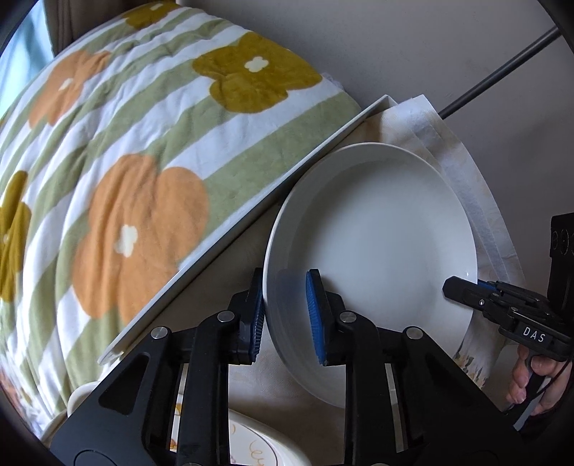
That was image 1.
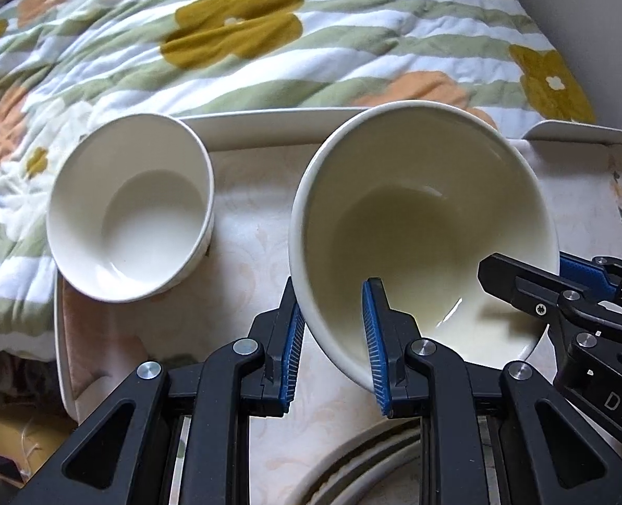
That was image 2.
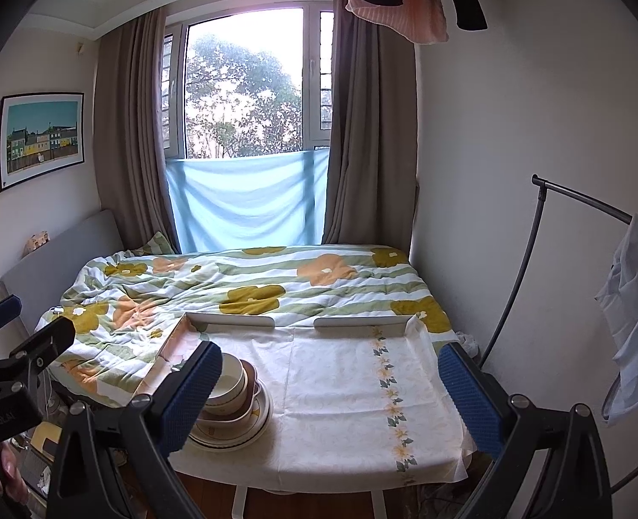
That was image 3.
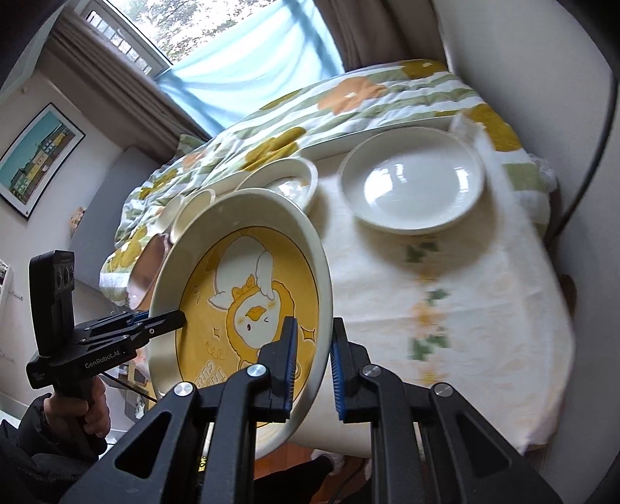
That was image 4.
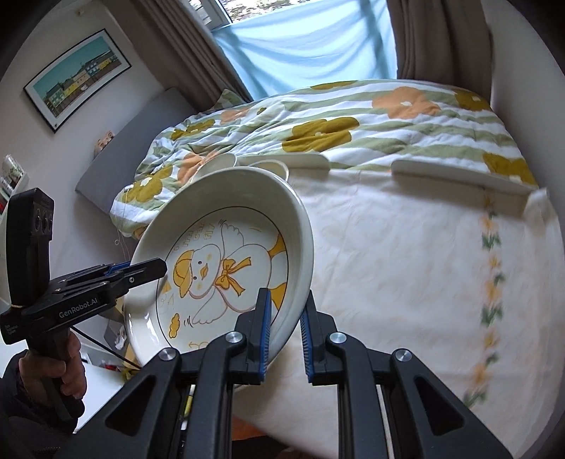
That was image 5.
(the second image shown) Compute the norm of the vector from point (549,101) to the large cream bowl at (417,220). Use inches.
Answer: 25.3 in.
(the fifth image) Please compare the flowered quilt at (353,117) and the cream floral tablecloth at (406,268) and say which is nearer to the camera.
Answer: The cream floral tablecloth.
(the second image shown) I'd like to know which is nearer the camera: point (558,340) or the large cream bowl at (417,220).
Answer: Point (558,340).
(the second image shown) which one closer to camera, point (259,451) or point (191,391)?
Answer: Point (191,391).
